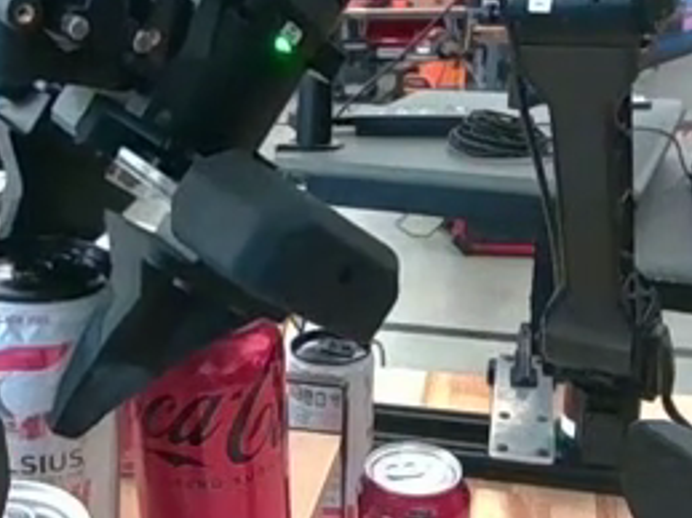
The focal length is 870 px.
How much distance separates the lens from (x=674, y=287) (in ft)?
3.16

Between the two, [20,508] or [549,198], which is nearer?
[20,508]

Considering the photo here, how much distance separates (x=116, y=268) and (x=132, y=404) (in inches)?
4.13

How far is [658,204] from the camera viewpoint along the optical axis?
1.17 metres

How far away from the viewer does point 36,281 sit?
259mm

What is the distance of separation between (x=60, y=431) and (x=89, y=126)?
9.2 centimetres

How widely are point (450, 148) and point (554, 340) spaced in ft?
1.85

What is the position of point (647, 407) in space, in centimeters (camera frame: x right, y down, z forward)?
(27.5, 13.8, 83.1)

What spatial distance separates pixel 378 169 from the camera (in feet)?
3.60

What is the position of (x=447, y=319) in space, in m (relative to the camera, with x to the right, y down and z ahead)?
(0.349, 0.219, 3.159)

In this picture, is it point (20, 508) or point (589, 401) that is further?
point (589, 401)

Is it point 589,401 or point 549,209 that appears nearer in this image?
point 549,209

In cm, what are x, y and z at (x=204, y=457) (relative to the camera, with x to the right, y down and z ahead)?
(-5.5, 7.7, 32.7)

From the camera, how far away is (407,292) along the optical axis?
3374 mm

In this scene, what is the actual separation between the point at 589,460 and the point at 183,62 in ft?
1.78

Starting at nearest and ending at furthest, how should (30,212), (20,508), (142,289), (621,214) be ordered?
(20,508) < (142,289) < (30,212) < (621,214)

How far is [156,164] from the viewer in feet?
0.83

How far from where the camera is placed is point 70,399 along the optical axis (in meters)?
0.25

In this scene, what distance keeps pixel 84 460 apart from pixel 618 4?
14.21 inches

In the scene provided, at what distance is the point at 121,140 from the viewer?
0.839ft

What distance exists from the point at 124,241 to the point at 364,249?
0.07 meters

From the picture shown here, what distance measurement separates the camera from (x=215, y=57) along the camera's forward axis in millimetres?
249

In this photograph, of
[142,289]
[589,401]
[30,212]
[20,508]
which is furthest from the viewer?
[589,401]
